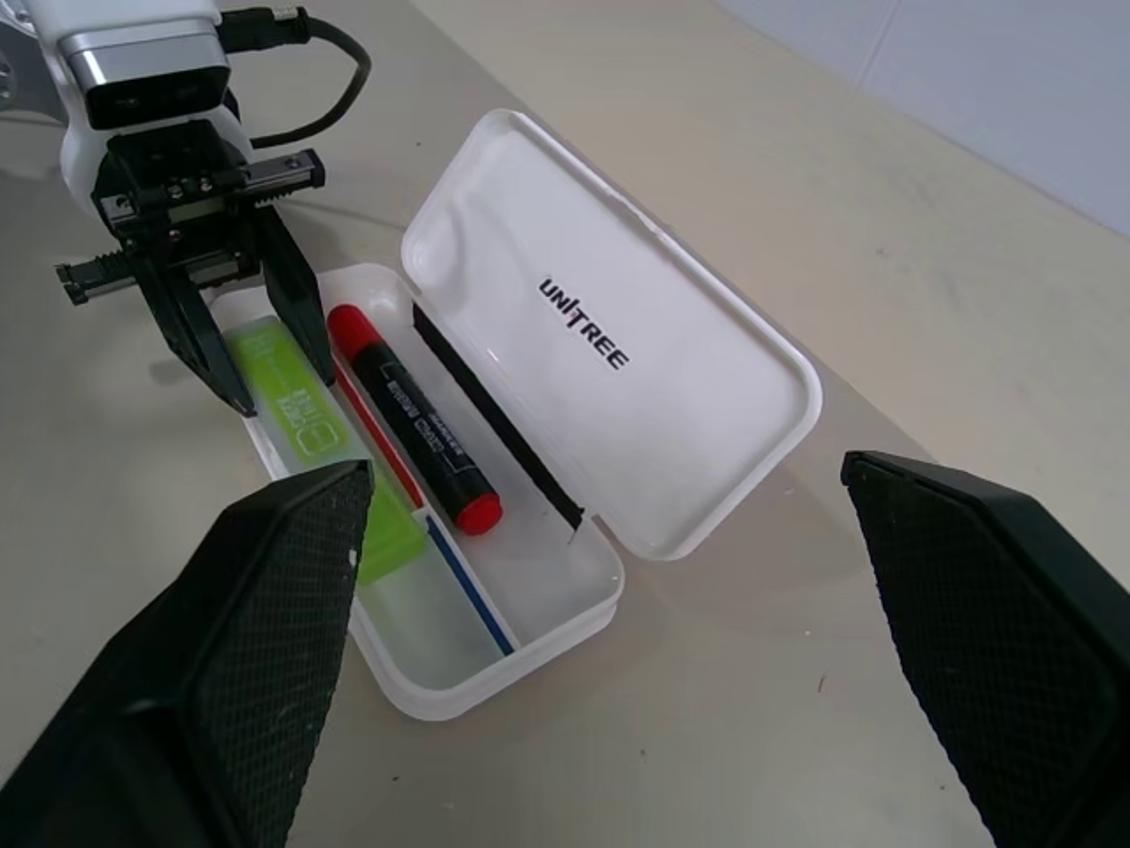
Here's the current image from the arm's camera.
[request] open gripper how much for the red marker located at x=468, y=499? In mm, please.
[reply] 16 millimetres
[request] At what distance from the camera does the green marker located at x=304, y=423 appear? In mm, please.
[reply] 239 millimetres
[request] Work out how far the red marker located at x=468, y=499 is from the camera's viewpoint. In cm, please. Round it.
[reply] 23 centimetres
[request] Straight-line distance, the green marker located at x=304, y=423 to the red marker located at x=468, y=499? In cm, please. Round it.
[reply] 6 centimetres
